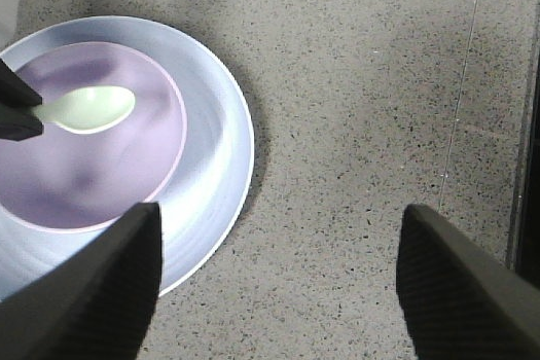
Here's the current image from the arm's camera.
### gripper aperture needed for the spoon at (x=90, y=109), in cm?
3.3

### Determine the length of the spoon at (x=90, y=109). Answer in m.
0.055

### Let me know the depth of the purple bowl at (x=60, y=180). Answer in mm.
370

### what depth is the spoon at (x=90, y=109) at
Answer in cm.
34.1

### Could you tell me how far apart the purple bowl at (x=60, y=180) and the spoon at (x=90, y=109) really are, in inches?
2.7

